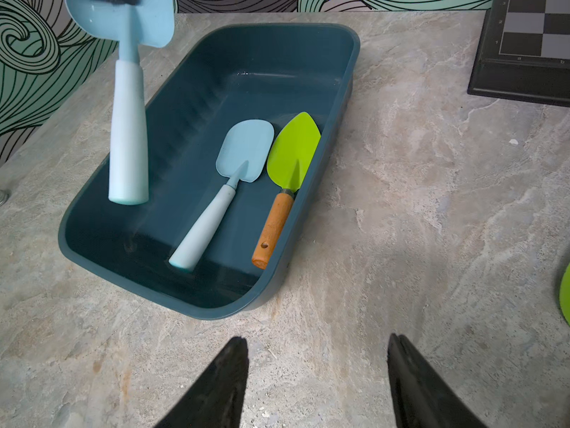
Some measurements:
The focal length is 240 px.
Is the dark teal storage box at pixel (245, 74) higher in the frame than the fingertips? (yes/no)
Yes.
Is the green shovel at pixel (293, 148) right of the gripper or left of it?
I'd say left.
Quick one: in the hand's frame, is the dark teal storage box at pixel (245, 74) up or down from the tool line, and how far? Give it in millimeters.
Move 102 millimeters up.
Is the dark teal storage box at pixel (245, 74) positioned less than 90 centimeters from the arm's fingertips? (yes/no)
yes
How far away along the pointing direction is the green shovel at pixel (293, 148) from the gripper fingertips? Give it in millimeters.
Roughly 238 millimeters.
